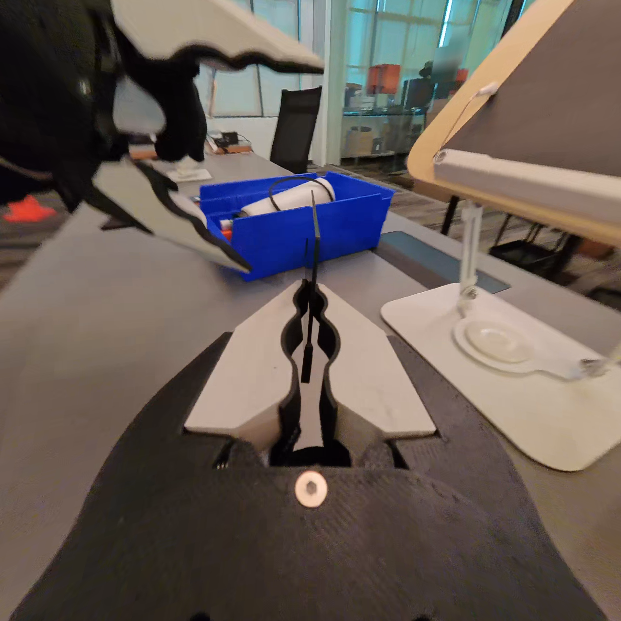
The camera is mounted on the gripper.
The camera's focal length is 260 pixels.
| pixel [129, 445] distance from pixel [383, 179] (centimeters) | 462.7 |
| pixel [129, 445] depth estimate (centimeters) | 6.0 |
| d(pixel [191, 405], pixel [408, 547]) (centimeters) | 5.6 |
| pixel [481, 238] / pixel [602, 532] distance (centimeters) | 258.1 |
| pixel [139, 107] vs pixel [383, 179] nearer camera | pixel [139, 107] |
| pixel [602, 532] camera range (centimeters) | 16.3 |
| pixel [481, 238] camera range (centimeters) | 226.0 |
